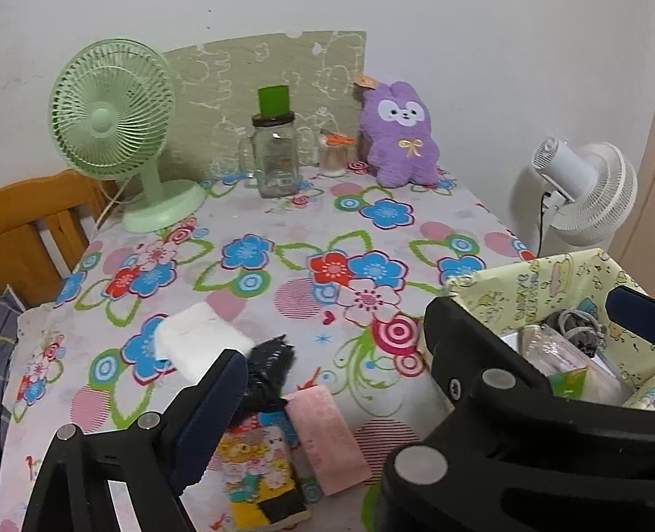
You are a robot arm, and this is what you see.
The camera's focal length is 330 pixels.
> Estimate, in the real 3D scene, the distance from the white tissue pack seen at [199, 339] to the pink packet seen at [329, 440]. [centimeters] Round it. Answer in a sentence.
The 3D distance between the white tissue pack seen at [199, 339] and the pink packet seen at [329, 440] comes to 15 cm.
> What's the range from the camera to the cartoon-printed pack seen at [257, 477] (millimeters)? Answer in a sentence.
The depth of the cartoon-printed pack seen at [257, 477] is 193 mm.
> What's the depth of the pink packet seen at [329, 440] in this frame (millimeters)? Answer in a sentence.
Seen from the camera, the pink packet seen at [329, 440] lies at a depth of 226 mm.
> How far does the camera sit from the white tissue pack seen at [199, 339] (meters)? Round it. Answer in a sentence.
The white tissue pack seen at [199, 339] is at a depth of 0.29 m.
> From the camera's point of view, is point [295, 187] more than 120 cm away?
no
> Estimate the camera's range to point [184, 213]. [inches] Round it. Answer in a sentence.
Measured from the camera, point [184, 213] is 21 in away.
